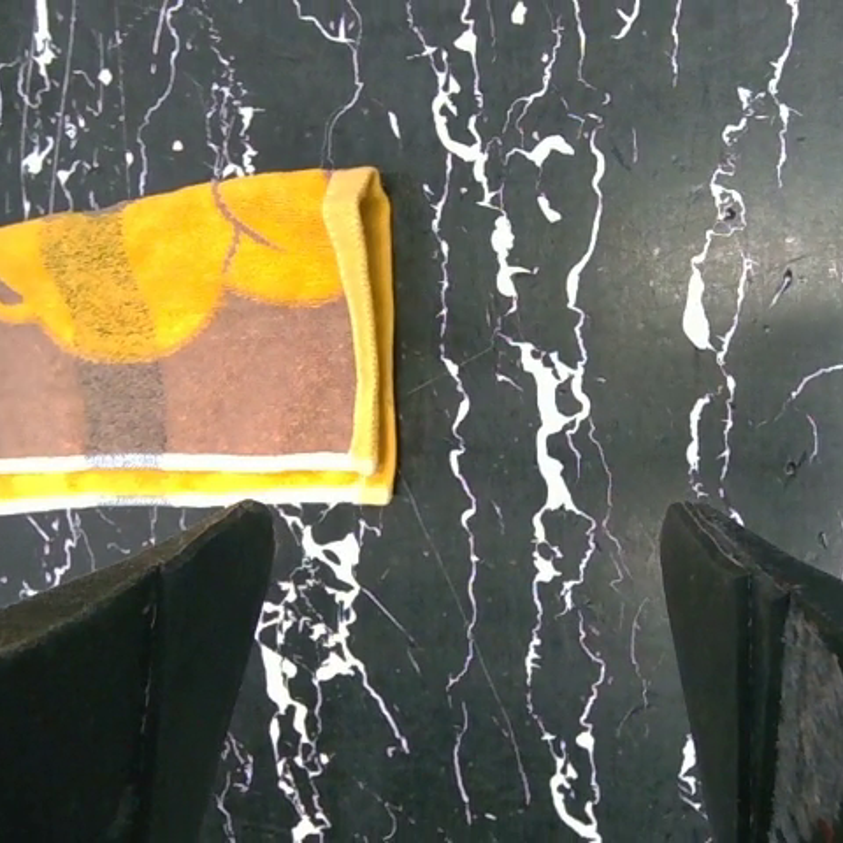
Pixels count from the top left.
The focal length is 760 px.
In the gripper's forward direction, the gap from the tips to the towel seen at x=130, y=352 measures 16 cm.
The side of the gripper that the towel is on is the left.
